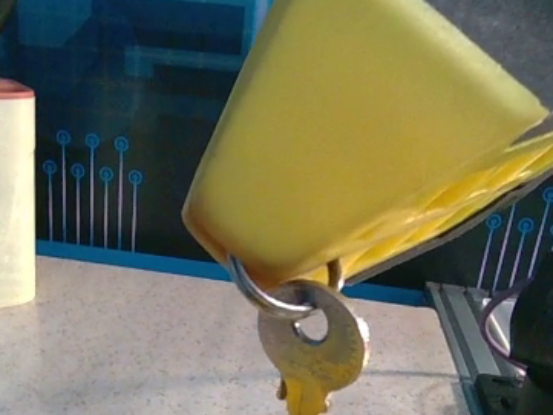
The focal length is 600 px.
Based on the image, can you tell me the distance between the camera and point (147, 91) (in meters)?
0.700

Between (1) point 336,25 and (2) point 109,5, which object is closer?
(1) point 336,25

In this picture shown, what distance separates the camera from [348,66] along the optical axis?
6.9 cm

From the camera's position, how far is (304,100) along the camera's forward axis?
70 millimetres

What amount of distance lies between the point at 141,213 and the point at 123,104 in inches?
5.24

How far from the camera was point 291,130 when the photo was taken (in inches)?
2.76

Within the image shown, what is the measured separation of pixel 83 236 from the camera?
758 millimetres

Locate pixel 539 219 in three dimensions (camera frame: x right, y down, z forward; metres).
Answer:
(0.298, 0.015, 0.684)

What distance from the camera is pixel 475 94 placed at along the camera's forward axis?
0.068 m

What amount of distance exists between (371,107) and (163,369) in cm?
45.2

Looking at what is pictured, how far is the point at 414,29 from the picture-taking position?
0.224 ft

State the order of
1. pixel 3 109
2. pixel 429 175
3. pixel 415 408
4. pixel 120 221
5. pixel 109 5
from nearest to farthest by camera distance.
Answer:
pixel 429 175
pixel 415 408
pixel 3 109
pixel 109 5
pixel 120 221

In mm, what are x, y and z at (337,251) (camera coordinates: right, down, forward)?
(7, 6, 74)

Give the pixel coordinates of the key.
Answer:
(305, 371)

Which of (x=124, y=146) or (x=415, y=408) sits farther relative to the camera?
(x=124, y=146)

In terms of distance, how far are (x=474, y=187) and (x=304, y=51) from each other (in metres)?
0.031

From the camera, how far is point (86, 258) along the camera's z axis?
0.725 m

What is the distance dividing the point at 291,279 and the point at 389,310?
0.586 meters
